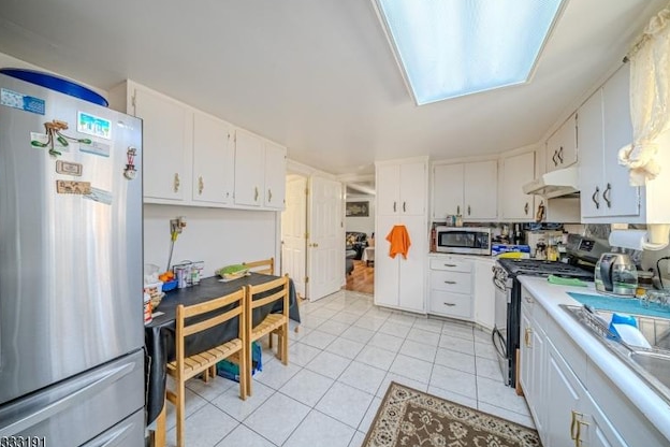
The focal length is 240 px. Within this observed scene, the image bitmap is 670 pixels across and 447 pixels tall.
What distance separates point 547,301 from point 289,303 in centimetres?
197

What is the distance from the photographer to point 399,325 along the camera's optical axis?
10.3 feet

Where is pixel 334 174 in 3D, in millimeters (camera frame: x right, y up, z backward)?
(-17, 914, -4438)

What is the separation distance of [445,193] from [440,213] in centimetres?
29

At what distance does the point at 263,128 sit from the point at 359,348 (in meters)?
2.46

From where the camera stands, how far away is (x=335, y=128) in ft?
7.47

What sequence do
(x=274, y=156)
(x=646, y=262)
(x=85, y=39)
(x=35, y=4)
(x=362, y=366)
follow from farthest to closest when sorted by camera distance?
(x=274, y=156)
(x=362, y=366)
(x=646, y=262)
(x=85, y=39)
(x=35, y=4)

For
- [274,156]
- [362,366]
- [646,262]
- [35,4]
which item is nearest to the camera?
[35,4]

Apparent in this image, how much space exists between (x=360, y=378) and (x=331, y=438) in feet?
2.02

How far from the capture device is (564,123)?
6.70 feet

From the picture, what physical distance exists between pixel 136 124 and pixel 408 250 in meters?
3.17

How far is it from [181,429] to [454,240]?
3.32m

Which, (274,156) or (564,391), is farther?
(274,156)

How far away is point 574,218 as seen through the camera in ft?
7.50

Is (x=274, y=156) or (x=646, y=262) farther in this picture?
(x=274, y=156)

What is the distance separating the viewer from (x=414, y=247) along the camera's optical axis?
3396 millimetres

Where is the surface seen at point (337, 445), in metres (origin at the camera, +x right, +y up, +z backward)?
(0.01, -1.32, -1.44)

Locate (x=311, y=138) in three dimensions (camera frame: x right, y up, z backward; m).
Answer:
(-0.25, 0.92, -2.56)

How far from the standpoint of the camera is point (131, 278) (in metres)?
1.08

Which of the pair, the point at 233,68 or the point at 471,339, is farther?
the point at 471,339

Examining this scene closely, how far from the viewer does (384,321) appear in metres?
3.24

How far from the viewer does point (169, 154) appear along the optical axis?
179 centimetres

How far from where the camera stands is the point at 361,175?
4.37 metres
